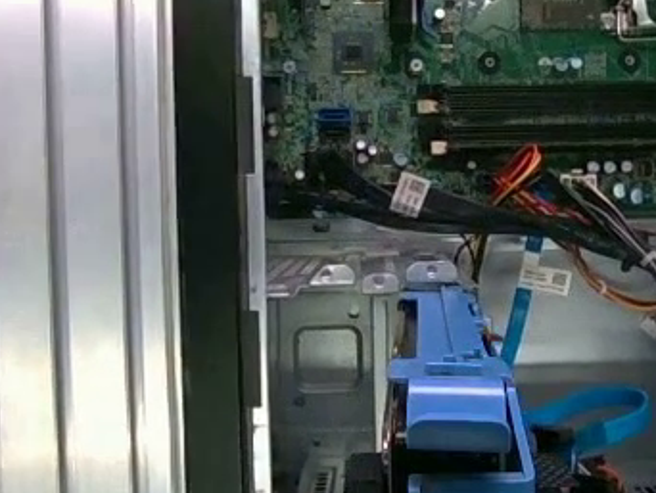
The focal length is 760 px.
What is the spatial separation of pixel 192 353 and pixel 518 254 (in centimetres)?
19.7

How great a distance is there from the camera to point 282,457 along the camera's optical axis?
42.2cm

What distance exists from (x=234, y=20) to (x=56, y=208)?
0.731 ft

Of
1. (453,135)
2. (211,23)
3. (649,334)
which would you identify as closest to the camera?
(211,23)

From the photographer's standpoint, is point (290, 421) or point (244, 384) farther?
point (290, 421)

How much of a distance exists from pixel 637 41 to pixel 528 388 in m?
0.197

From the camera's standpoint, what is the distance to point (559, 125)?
381mm

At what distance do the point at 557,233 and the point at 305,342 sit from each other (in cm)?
15.2

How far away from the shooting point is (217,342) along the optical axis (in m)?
0.249

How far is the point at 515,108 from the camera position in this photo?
38.3cm

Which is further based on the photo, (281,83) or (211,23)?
(281,83)

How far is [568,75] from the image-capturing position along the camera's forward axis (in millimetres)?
386

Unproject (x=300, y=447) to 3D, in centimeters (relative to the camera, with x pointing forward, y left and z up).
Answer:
(42.2, 1.4, -10.8)

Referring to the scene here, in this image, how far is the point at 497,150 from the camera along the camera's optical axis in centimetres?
38.2

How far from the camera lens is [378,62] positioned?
392 millimetres

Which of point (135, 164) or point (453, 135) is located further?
point (135, 164)

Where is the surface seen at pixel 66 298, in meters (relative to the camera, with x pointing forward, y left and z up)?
(0.431, 0.141, -0.027)

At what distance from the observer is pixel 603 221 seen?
1.112ft

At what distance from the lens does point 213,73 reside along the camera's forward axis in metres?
0.243

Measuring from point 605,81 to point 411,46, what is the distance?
4.08 inches

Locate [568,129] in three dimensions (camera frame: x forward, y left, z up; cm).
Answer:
(38.1, -12.4, 6.0)

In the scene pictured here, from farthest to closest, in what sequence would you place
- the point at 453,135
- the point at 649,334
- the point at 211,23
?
the point at 649,334 > the point at 453,135 > the point at 211,23

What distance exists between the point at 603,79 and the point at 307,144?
15.9 cm
